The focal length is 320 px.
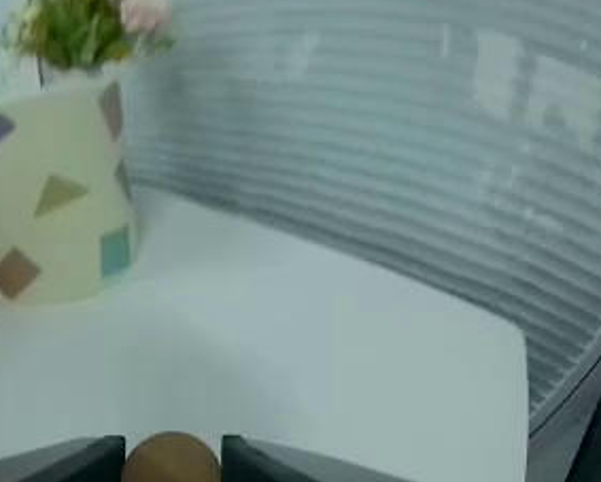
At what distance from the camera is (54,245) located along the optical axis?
8.59 inches

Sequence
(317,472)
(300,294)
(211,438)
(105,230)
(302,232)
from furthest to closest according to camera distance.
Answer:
1. (302,232)
2. (300,294)
3. (105,230)
4. (211,438)
5. (317,472)

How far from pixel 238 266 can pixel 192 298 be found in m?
0.07

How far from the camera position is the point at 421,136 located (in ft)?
1.25

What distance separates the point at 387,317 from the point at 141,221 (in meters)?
0.33

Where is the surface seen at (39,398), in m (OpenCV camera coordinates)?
(-0.175, 0.112, 0.156)

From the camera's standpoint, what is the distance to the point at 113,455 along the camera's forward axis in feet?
0.25

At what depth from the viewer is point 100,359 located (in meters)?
0.20

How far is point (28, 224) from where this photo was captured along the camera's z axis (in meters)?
0.20

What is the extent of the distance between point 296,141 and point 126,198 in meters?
0.24

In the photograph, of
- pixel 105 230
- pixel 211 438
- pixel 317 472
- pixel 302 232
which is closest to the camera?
pixel 317 472

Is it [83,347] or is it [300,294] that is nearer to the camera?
[83,347]

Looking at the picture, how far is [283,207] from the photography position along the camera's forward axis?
485 millimetres

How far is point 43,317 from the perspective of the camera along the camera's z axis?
0.22 metres

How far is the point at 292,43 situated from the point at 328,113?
0.10 metres

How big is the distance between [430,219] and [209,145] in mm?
331

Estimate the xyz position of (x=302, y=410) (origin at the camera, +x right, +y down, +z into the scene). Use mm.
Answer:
(7, 115, 210)

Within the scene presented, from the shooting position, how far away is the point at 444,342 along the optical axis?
299 mm

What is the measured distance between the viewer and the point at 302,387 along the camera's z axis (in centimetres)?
22.6

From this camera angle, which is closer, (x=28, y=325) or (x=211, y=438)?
(x=211, y=438)

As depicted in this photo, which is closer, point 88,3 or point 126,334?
point 126,334

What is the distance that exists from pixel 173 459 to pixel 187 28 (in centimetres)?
53.0

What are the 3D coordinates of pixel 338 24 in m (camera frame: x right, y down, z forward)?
(0.059, -0.247, 0.359)
